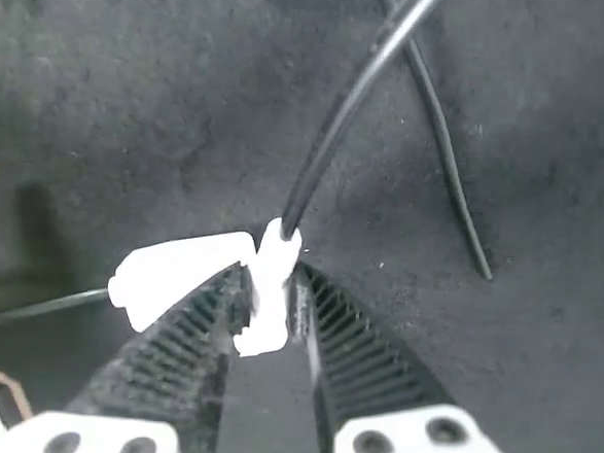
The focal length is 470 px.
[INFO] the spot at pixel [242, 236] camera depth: 177 millimetres
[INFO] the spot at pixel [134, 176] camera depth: 173 millimetres
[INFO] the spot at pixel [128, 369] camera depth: 91 millimetres
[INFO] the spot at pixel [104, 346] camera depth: 199 millimetres
